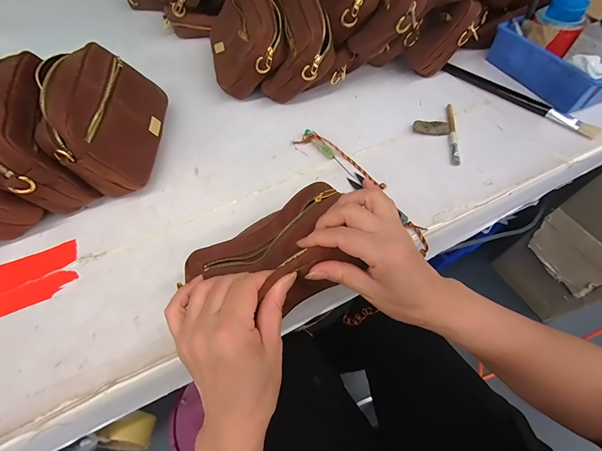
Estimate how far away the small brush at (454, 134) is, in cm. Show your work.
Opposite edges: (448, 104), (456, 166)
Real span across the view ≈ 9.6 cm
Apparent span = √((456 − 448)² + (166 − 104)²) = 63 px
Focal length ≈ 320 px
Distance = focal length × real span / apparent span = 320 × 9.6 / 63 = 48.8 cm
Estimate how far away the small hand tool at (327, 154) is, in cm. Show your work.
Opposite edges: (304, 130), (356, 179)
Real span across the view ≈ 10.3 cm
Apparent span = √((356 − 304)² + (179 − 130)²) = 71 px
Distance = focal length × real span / apparent span = 320 × 10.3 / 71 = 46.4 cm
